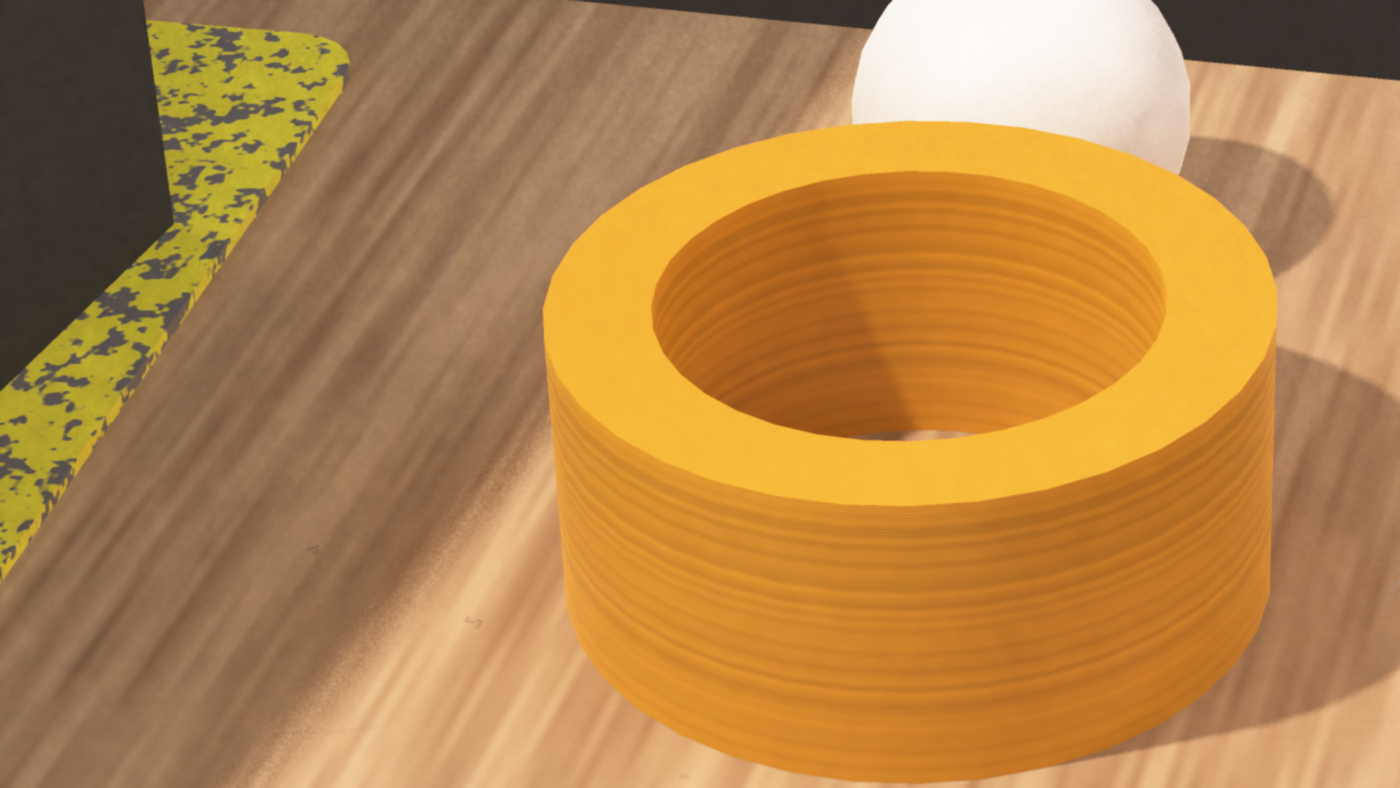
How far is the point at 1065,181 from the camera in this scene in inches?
25.52

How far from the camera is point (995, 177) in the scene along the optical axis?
25.61 inches

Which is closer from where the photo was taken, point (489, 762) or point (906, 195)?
point (489, 762)

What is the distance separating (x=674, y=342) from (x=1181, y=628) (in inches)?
3.60

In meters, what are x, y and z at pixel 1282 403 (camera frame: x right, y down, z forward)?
(0.094, 0.002, 0.680)

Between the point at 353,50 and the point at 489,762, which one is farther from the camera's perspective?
the point at 353,50

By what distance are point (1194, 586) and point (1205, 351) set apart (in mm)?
34

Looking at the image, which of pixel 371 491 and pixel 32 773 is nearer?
pixel 32 773

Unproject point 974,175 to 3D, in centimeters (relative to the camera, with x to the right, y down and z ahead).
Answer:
(4.2, -3.4, 65.2)

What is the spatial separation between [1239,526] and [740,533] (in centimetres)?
7.6

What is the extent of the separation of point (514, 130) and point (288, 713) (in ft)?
0.579

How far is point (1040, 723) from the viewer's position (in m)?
0.599

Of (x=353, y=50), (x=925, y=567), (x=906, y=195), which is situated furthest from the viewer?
(x=353, y=50)

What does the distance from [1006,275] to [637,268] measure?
63mm

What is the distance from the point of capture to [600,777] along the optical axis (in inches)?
23.91

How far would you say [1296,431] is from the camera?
673 mm

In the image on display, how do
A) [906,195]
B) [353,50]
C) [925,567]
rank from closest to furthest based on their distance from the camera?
[925,567], [906,195], [353,50]

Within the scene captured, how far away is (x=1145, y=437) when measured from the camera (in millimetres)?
587

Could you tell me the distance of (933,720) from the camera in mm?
596

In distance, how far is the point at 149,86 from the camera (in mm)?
726

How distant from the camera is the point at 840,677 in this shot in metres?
0.594

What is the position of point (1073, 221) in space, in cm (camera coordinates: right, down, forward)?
(5.7, -2.6, 64.6)

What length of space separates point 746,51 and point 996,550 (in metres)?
0.229
